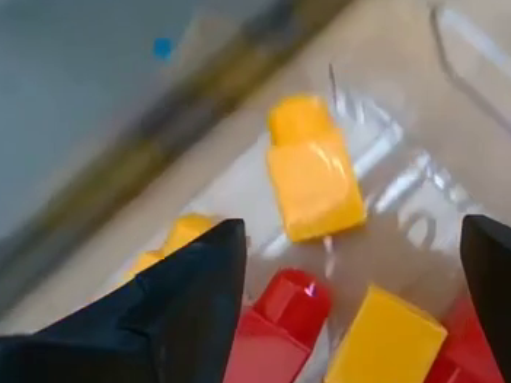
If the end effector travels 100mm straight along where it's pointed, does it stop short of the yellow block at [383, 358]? No.
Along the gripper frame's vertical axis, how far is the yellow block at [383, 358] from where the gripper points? Down by 7cm.
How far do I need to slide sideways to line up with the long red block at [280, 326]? Left by 2cm.
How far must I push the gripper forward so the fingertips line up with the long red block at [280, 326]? 5cm.
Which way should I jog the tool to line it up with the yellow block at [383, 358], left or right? Right.
